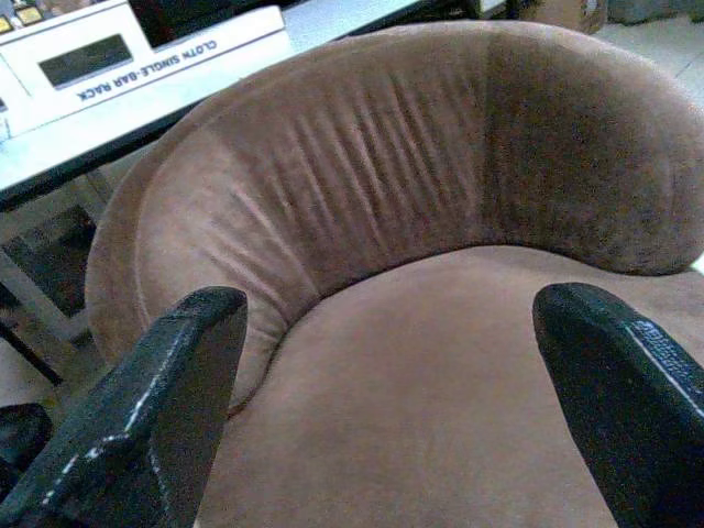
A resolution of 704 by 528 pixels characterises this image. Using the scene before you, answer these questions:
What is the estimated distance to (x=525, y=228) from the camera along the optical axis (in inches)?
29.35

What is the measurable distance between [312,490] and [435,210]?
1.531 feet

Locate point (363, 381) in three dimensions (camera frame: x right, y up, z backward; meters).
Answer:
(0.010, -0.156, -0.601)

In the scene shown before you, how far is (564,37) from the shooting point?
66.1cm

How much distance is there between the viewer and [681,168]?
1.842 feet

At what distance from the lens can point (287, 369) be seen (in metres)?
0.685

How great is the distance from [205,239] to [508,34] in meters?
0.554

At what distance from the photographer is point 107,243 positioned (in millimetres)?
585

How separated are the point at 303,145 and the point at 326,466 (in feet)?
1.540

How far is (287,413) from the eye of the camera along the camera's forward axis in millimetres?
607

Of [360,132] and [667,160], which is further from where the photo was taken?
[360,132]

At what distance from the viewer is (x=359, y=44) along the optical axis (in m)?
0.752

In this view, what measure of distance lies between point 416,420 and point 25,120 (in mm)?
1030

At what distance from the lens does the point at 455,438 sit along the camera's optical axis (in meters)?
0.502

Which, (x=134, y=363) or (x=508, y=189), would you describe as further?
(x=508, y=189)

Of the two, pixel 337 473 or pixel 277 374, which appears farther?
pixel 277 374

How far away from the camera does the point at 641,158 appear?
577 millimetres

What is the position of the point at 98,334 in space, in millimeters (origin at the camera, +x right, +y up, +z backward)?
(-314, -87, -549)

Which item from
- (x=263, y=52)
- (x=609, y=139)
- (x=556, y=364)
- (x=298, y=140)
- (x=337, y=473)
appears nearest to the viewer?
(x=556, y=364)

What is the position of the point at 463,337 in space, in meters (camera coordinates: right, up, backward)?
(0.146, -0.100, -0.615)

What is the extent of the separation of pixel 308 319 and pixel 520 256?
371 millimetres

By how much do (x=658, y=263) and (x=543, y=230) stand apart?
162 mm

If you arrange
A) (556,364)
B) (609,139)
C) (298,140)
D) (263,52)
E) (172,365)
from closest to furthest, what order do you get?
(172,365), (556,364), (609,139), (298,140), (263,52)
